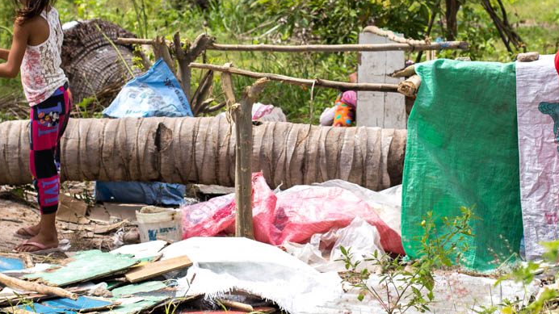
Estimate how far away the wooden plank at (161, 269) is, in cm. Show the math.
Endpoints: (123, 277), (192, 261)
True size ≈ 29.0 cm
Size in pixels = √((192 − 123)² + (277 − 261)²) = 71 px
Focal length ≈ 1150 px
Distance = focal length × true size ÷ size in pixels = 1150 × 29.0 ÷ 71 = 469.7 cm
